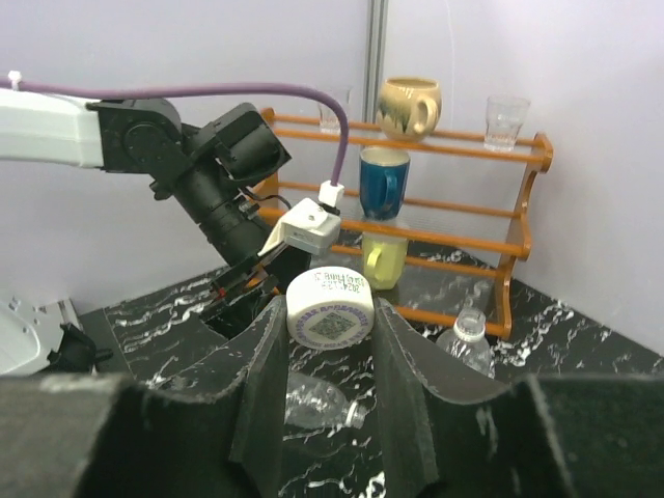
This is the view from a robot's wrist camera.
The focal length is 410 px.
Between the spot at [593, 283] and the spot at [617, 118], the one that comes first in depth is the spot at [617, 118].
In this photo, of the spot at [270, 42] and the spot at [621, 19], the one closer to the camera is the spot at [621, 19].
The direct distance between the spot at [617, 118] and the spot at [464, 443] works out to 72 centimeters.
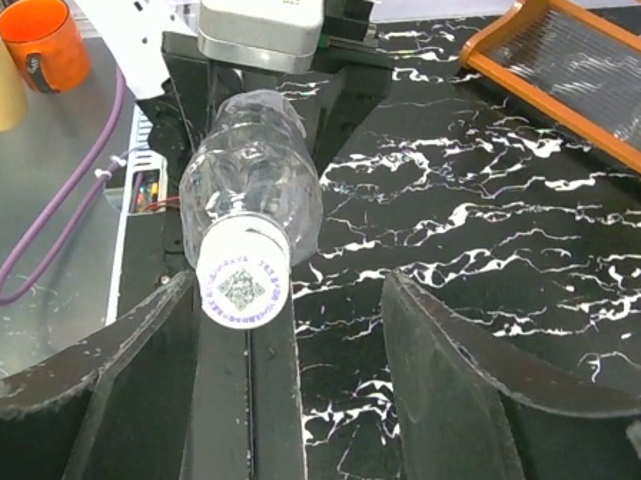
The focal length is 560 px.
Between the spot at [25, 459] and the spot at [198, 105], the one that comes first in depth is the spot at [25, 459].
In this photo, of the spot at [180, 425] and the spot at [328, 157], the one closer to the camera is the spot at [180, 425].
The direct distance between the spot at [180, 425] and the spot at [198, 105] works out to 19 centimeters.
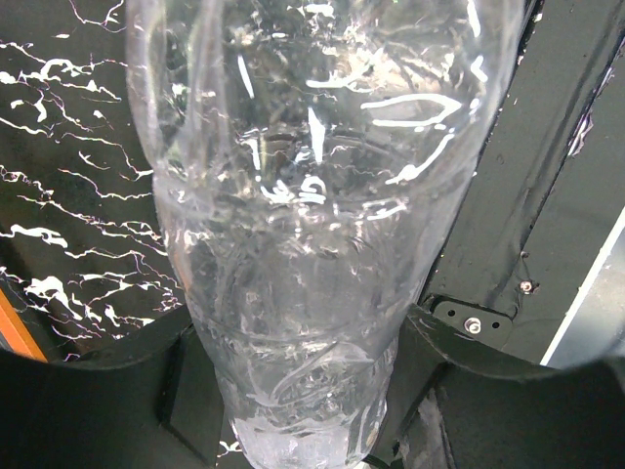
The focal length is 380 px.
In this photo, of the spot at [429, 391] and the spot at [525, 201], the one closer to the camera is the spot at [429, 391].
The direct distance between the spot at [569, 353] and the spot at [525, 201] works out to 15 centimeters.
